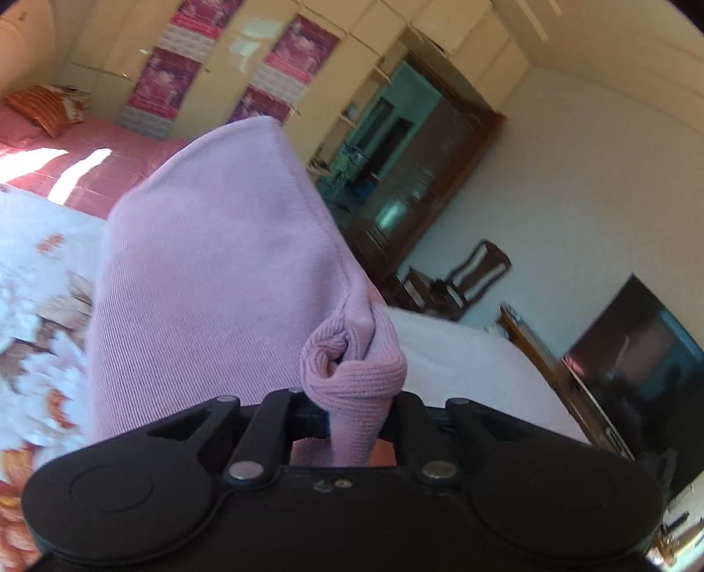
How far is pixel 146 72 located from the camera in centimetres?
141.8

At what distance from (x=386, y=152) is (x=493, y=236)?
12.854 feet

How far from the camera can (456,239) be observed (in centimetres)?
263.0

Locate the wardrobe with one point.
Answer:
[229, 57]

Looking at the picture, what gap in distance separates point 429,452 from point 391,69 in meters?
2.983

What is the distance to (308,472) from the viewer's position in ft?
0.200

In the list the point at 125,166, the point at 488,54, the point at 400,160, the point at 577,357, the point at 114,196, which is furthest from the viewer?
the point at 400,160

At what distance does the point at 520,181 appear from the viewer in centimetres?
220.3

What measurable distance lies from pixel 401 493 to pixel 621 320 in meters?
1.955

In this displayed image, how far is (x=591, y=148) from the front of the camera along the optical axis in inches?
68.26

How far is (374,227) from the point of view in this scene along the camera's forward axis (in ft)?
10.982

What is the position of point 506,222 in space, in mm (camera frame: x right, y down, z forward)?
(1241, -597, 2274)

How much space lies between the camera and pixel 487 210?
2.432 metres

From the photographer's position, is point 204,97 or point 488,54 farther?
point 488,54

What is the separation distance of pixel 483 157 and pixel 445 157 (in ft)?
1.216

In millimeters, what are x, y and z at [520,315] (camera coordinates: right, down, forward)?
(1215, 107, 2055)

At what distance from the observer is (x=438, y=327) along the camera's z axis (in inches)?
24.40

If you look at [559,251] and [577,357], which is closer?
[577,357]

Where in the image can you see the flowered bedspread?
(40, 308)
